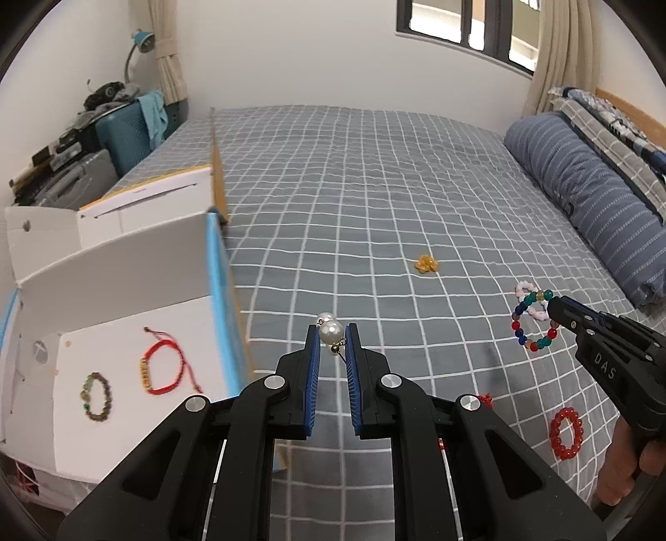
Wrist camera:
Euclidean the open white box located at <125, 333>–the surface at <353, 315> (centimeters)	30
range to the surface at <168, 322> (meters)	0.27
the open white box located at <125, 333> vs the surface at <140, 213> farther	surface at <140, 213>
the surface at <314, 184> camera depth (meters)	0.55
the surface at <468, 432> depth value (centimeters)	5
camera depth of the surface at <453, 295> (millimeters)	320
